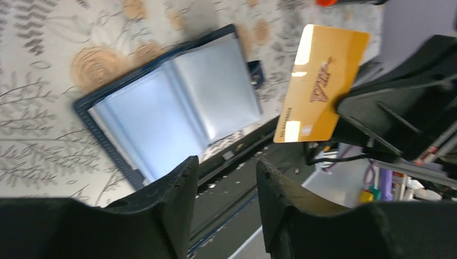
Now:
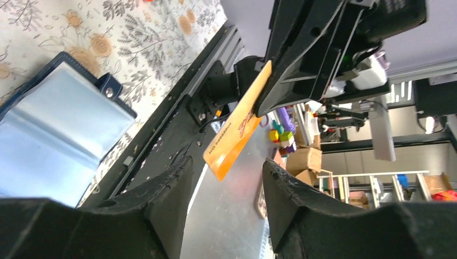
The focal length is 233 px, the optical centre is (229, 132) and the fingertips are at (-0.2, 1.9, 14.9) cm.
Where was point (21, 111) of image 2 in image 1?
[175, 66]
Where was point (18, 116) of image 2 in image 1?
[171, 69]
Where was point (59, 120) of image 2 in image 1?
[199, 88]
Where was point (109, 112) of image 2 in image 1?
[245, 99]
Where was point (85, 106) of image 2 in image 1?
[229, 82]
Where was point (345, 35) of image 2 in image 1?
out of view
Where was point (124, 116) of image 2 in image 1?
[253, 110]
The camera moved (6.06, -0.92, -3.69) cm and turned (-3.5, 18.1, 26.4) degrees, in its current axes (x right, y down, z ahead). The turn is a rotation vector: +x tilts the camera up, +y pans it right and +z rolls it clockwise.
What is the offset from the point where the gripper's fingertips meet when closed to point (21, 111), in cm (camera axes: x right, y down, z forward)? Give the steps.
In image 1: (175, 66)
Lens distortion: small, but the point shifts too little to triangulate reliably
Estimated depth ≈ 20.6 cm
Right of the camera ≈ -18.7 cm
Down from the camera ≈ -1.8 cm
From the fingertips = (right, down, depth) - fingertips = (-18.7, -1.8, 20.6) - (-0.2, 1.9, 14.9) = (-18.5, -3.7, 5.7) cm
Between the fingers? no
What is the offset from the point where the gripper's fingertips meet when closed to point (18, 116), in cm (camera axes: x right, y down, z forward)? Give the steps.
In image 1: (171, 69)
Lens distortion: small, but the point shifts too little to triangulate reliably
Estimated depth ≈ 20.5 cm
Right of the camera ≈ -18.9 cm
Down from the camera ≈ -1.4 cm
From the fingertips = (right, down, depth) - fingertips = (-18.9, -1.4, 20.5) - (-0.2, 1.9, 14.9) = (-18.7, -3.3, 5.6) cm
Between the fingers? no
